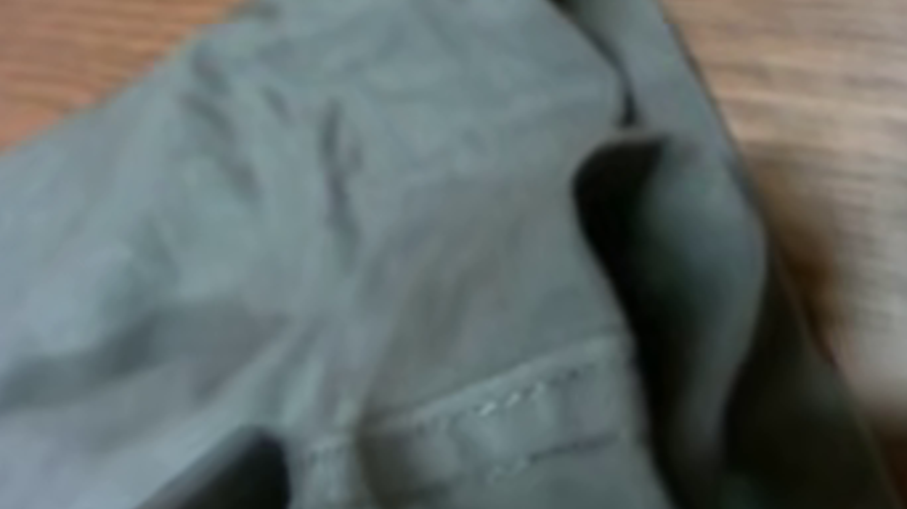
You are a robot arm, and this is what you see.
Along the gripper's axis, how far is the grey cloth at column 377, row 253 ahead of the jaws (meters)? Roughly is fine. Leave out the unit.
0.06
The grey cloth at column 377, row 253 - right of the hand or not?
Nope
